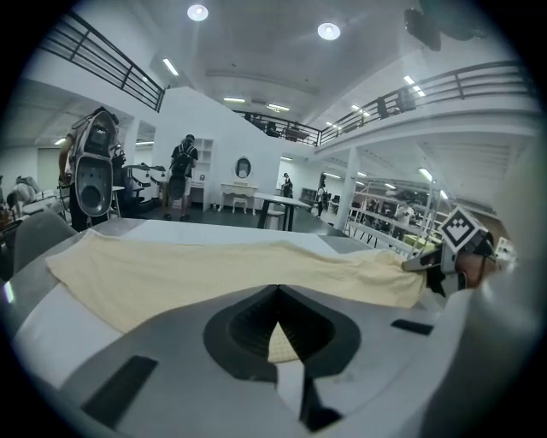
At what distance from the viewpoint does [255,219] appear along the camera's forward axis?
10.598 ft

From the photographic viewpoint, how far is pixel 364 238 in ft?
12.329

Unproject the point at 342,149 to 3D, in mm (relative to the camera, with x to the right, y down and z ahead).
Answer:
(2107, -2242, 3541)

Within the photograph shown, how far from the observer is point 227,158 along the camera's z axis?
3384 mm

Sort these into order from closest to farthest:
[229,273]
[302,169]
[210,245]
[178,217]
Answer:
[229,273]
[210,245]
[178,217]
[302,169]

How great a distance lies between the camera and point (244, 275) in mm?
262

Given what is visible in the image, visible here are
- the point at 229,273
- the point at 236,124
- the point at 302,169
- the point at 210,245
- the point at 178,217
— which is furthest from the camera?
the point at 302,169

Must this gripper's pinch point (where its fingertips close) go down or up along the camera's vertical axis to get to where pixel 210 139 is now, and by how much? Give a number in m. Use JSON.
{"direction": "up", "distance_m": 2.294}

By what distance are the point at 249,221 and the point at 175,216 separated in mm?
1707

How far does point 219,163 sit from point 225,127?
3.615 ft

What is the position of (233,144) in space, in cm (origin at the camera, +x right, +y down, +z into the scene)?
(-120.5, -217.9, 331.2)

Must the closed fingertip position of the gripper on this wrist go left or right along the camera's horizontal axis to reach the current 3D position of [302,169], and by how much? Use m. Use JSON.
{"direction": "right", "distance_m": 1.367}

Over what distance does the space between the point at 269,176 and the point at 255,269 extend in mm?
3826

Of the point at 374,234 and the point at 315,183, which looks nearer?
the point at 374,234

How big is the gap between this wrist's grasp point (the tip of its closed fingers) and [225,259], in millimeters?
231

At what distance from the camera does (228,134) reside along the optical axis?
3194 mm

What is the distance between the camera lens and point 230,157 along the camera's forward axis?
11.142 feet

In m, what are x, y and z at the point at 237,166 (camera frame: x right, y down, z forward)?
(-1.118, -1.556, 3.516)

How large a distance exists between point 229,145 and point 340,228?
13.297ft

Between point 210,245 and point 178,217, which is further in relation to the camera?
point 178,217

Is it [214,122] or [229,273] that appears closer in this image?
[229,273]

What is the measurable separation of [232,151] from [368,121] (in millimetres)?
4073

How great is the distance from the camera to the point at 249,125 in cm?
326.3

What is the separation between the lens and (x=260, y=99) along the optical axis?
5.875m

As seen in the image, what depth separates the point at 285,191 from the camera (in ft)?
19.734

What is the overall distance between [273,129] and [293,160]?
1807 millimetres

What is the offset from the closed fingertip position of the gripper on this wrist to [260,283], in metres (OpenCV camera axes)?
(-0.040, 0.077, 0.138)
